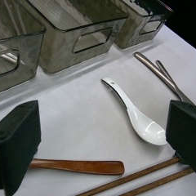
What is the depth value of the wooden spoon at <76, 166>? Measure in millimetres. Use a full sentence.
The wooden spoon at <76, 166> sits 185 millimetres from the camera.
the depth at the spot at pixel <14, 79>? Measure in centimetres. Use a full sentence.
The spot at pixel <14, 79> appears at a camera distance of 20.9 centimetres.
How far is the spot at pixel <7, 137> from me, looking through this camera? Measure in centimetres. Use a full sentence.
The spot at pixel <7, 137> sits 6.3 centimetres from the camera.
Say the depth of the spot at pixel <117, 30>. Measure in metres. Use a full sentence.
From where the picture was taken, the spot at pixel <117, 30> is about 0.302 metres away.
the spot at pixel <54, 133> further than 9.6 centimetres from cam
yes
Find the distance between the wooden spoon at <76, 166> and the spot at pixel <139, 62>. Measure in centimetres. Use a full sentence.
The spot at pixel <139, 62> lies at a distance from the wooden spoon at <76, 166> of about 25.9 centimetres.
